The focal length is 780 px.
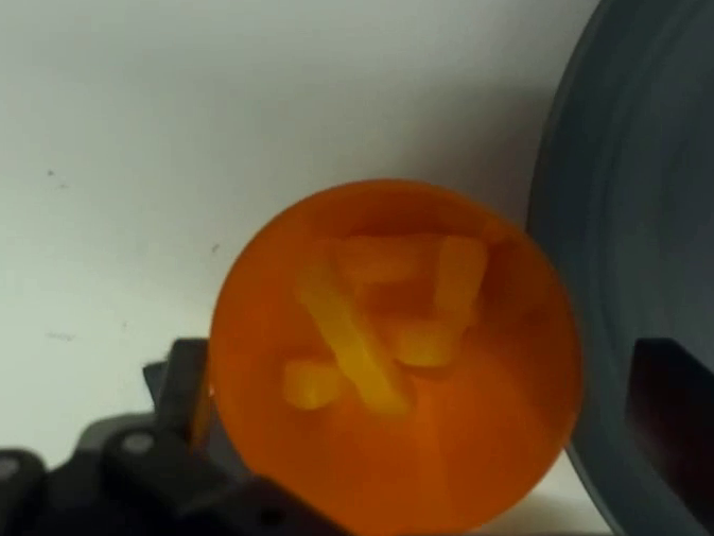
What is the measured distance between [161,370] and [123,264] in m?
0.037

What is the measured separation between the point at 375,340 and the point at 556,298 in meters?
0.039

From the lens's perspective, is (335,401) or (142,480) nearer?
(142,480)

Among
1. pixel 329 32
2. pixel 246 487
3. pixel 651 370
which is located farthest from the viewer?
pixel 329 32

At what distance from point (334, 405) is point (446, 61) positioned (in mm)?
114

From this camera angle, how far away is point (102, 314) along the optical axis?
25.0cm

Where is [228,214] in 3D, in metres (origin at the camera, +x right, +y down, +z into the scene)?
(-0.041, -0.017, 0.242)

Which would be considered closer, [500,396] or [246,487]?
[246,487]

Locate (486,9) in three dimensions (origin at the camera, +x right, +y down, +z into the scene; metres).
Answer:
(0.036, -0.074, 0.227)

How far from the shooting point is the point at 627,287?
0.230 m

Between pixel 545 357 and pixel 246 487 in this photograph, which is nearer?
pixel 246 487

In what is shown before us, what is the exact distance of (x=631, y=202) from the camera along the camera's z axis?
22.7cm

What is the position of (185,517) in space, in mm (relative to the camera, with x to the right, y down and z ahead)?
(-21, 30, 92)

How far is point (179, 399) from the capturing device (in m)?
0.128

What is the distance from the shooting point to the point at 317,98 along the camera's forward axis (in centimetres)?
23.4

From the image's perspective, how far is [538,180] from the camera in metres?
0.225

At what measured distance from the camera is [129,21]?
0.768 ft

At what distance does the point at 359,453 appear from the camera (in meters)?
0.165

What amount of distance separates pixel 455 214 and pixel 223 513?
0.098 meters

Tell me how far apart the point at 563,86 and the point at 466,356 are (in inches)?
3.56

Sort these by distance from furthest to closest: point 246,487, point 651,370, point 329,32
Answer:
point 329,32 > point 651,370 > point 246,487

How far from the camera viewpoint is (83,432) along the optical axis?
0.255 m

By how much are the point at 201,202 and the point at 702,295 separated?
0.149m
